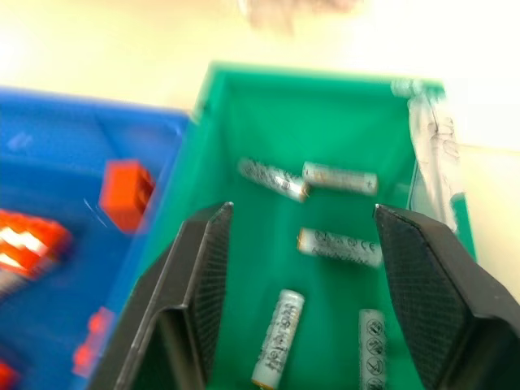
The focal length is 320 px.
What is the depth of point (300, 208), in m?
0.209
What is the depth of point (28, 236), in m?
0.190
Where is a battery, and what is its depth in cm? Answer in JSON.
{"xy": [270, 366], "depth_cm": 16.2}
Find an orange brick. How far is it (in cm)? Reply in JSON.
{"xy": [127, 190], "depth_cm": 18.1}
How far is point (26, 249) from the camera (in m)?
0.187
